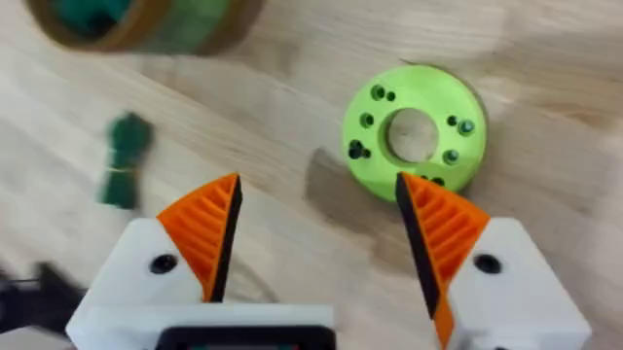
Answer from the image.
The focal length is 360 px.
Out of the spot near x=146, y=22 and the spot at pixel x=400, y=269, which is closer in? the spot near x=146, y=22
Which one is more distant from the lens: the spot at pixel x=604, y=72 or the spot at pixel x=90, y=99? the spot at pixel x=90, y=99
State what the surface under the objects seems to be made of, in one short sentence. It seems to be made of light-coloured wood.
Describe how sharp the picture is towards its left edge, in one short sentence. The left side is noticeably blurry.
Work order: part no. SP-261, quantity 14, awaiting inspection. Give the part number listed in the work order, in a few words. SP-261
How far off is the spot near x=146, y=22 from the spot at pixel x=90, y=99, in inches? ~8 in
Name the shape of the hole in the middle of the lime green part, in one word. Circular
